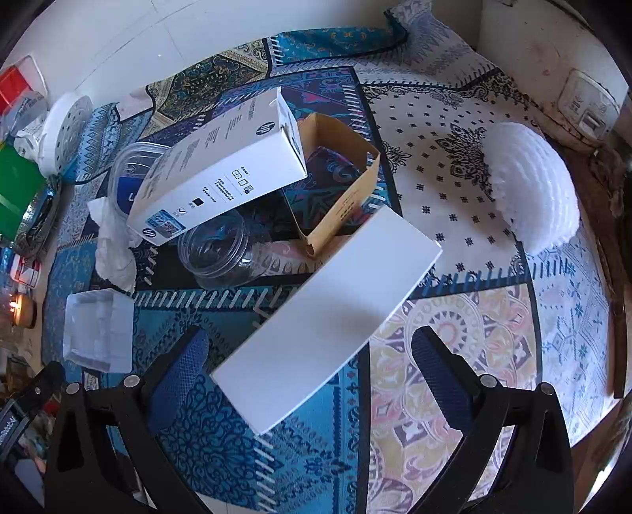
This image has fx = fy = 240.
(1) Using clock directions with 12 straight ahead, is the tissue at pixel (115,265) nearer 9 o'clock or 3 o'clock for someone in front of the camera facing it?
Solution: 3 o'clock
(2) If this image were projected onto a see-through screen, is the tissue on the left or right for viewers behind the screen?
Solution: right
